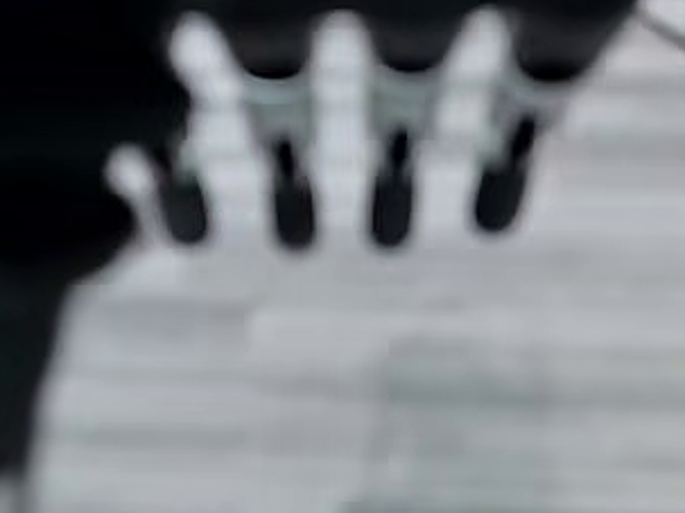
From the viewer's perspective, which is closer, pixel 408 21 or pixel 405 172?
pixel 408 21

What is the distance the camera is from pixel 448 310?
61.0 centimetres

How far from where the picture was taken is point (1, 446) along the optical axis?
0.427 ft

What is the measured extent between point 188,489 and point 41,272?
1.734 ft

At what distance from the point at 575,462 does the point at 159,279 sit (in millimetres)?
388

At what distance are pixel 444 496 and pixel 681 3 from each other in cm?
52.1

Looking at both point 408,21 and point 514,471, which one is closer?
point 408,21

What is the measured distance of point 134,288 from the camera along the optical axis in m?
0.63

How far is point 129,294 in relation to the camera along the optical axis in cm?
62.8

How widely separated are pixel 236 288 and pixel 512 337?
24.3 centimetres

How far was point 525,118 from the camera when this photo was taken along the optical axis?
0.17 metres

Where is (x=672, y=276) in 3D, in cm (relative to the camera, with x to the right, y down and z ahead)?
(28.7, 1.8, 61.4)

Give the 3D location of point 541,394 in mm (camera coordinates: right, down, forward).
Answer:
(168, 115, 581)

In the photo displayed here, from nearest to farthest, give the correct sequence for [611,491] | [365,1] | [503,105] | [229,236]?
[365,1] < [503,105] < [611,491] < [229,236]

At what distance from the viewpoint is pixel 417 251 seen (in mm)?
631

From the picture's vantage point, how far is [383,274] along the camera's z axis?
0.62 metres

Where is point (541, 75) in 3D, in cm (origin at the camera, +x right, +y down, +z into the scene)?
(3.1, -2.8, 11.6)

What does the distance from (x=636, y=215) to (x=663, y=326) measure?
4.05 inches

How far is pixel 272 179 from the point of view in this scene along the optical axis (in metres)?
0.12

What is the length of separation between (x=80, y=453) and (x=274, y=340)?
18.7cm

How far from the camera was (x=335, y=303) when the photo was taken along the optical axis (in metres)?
0.62

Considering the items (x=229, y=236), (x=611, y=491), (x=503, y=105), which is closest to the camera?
(x=503, y=105)

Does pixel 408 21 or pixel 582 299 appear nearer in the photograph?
pixel 408 21
